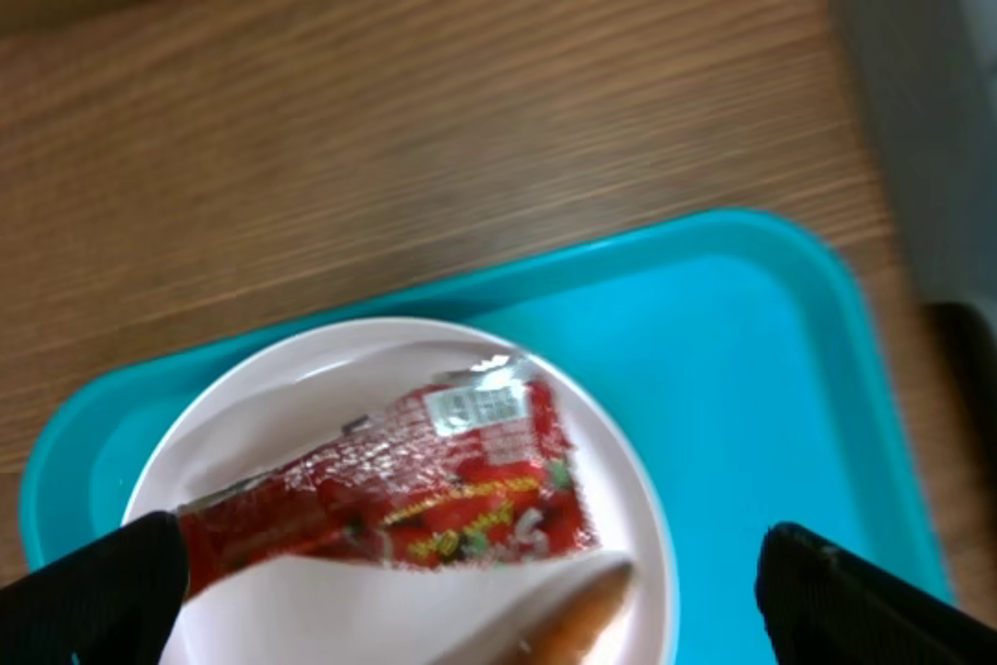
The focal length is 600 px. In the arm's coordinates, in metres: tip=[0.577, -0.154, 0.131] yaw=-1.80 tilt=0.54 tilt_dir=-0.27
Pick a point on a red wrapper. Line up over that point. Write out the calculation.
Red wrapper: pixel (438, 488)
Going straight down, the gripper lands at: (464, 464)
Error right in the picture ≈ -0.007 m
Error up in the picture ≈ -0.008 m
Picture right, in the arm's axes = (cos(yaw), sin(yaw)) = (cos(-1.80), sin(-1.80)) = (-0.227, -0.974)
Picture up, in the arm's axes = (-sin(yaw), cos(yaw)) = (0.974, -0.227)
Move = error right * picture right + error up * picture up = -0.007 * (-0.227, -0.974) + (-0.008) * (0.974, -0.227) = (-0.006, 0.009) m
Target = tip + move = (0.577, -0.154) + (-0.006, 0.009) = (0.571, -0.145) m
Length of the move = sqrt((-0.006)^2 + 0.009^2) = 0.011 m
Lined up before moving (within 0.02 m)? 0.011 < 0.02, so yes
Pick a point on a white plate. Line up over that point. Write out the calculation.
White plate: pixel (301, 610)
Going straight down, the gripper lands at: (464, 464)
Error right in the picture ≈ -0.057 m
Error up in the picture ≈ -0.058 m
Picture right, in the arm's axes = (cos(yaw), sin(yaw)) = (cos(-1.80), sin(-1.80)) = (-0.227, -0.974)
Picture up, in the arm's axes = (-sin(yaw), cos(yaw)) = (0.974, -0.227)
Move = error right * picture right + error up * picture up = -0.057 * (-0.227, -0.974) + (-0.058) * (0.974, -0.227) = (-0.044, 0.069) m
Target = tip + move = (0.577, -0.154) + (-0.044, 0.069) = (0.533, -0.085) m
Length of the move = sqrt((-0.044)^2 + 0.069^2) = 0.082 m
Lined up before moving (within 0.02 m)? 0.082 >= 0.02, so no
